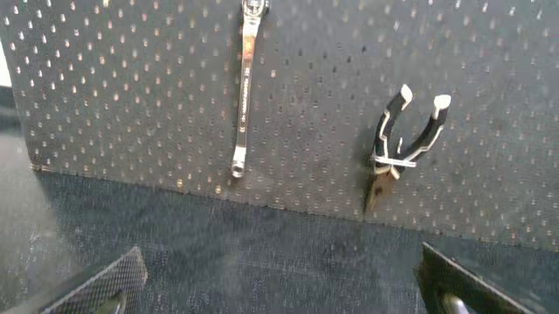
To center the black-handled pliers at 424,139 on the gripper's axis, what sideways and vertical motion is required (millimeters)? Right: 138 mm / down: 36 mm
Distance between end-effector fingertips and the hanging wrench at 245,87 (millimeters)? 237 mm
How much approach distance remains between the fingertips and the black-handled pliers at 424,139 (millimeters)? 199 mm
